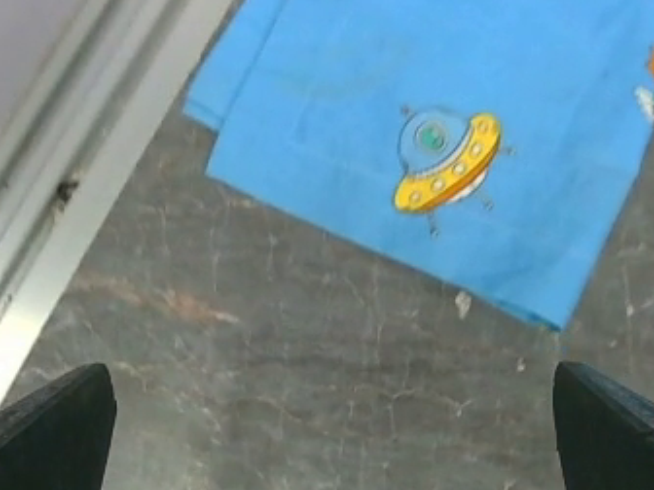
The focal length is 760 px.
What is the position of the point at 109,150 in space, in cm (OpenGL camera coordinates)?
(-9.2, 4.0, -32.6)

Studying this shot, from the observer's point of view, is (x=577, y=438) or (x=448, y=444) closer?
(x=577, y=438)

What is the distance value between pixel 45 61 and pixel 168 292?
12.6cm

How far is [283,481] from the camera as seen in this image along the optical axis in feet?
0.961

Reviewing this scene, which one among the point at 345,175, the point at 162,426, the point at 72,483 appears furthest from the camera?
the point at 345,175

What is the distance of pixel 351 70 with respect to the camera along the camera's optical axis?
327 mm

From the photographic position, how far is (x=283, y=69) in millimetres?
327

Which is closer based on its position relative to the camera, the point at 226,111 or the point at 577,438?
the point at 577,438

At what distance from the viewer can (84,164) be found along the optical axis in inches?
12.90

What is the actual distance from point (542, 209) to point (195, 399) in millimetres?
160

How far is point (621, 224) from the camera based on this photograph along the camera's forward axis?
0.323 meters

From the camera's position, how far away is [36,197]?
1.074 ft

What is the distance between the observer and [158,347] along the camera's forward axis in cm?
30.3

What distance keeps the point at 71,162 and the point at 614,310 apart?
0.784 ft

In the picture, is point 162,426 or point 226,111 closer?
point 162,426

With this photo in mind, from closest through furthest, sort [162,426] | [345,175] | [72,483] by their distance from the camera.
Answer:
[72,483] < [162,426] < [345,175]

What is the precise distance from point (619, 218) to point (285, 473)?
177mm

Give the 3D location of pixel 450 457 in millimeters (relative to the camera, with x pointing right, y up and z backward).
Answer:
(49, -85, -298)

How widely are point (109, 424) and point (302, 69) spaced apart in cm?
21.2

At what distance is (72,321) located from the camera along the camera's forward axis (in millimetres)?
304

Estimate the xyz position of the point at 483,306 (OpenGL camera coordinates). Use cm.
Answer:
(6.5, -2.5, -31.2)

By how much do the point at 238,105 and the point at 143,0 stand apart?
0.249ft

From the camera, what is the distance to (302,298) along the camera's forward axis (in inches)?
12.19
